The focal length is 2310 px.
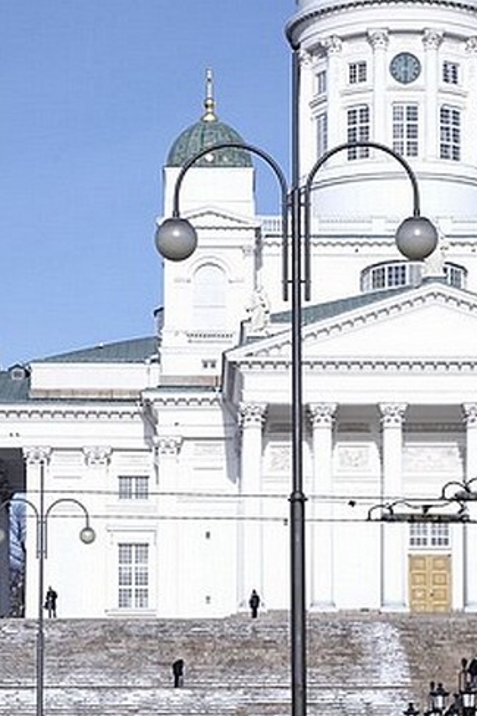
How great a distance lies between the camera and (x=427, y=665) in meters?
67.9

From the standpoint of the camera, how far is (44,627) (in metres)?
72.4

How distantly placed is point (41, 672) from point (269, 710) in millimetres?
7002

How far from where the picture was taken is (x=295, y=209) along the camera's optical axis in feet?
91.3

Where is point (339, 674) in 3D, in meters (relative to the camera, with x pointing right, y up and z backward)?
(2.95, -9.20, -66.75)

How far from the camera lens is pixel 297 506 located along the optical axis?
2829 cm

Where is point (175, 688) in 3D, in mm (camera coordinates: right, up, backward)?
(-1790, -9352, -64852)

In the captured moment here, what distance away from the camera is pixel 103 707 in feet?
206

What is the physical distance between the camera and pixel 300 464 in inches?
1101

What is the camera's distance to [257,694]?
64.3 m

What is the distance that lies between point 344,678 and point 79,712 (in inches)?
327

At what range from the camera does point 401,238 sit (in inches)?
1054

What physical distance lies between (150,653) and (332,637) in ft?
18.8

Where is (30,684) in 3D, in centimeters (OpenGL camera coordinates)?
(-598, -934, -6572)

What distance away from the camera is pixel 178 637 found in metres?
71.4
